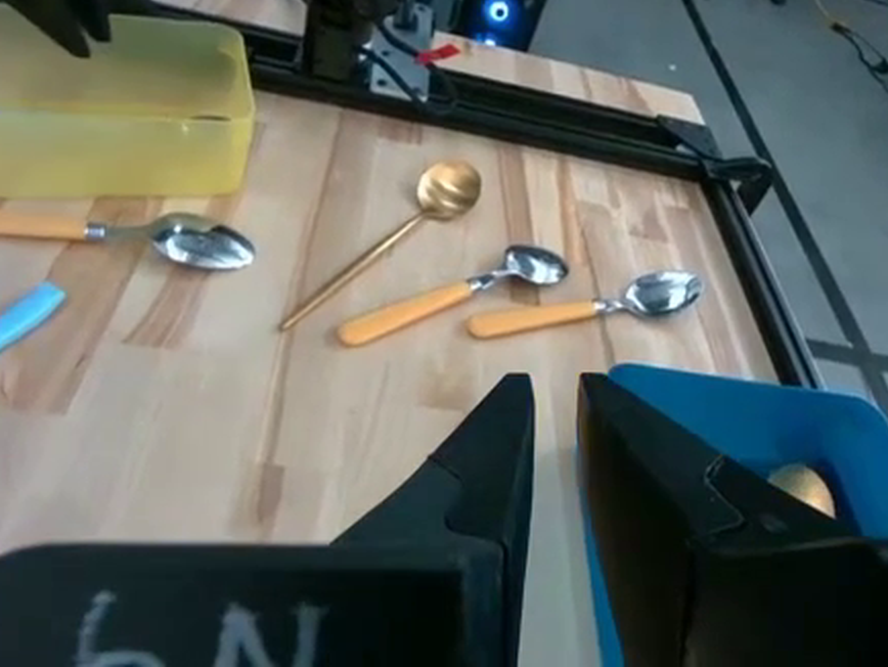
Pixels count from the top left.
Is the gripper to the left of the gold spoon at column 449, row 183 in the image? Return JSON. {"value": false}
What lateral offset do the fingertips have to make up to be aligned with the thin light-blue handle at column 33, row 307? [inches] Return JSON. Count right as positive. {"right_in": -10.5}
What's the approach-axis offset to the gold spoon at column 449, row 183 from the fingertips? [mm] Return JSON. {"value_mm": 423}
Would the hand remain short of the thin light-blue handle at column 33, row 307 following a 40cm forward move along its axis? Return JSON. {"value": false}
